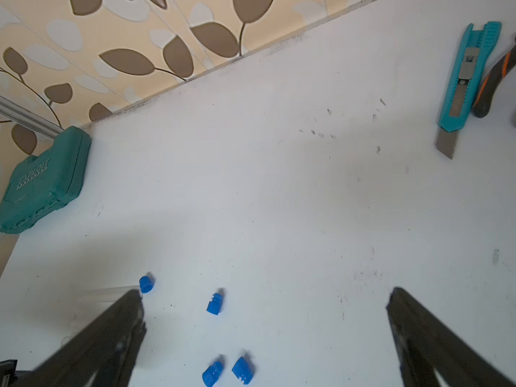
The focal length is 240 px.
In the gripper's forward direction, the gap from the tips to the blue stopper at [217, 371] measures 83 millimeters.
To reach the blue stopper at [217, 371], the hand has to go left.
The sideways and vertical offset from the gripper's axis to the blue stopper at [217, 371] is 49 millimeters to the left and 223 millimeters down.
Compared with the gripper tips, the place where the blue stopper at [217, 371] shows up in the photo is lower.
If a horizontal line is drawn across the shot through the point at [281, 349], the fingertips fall above it.
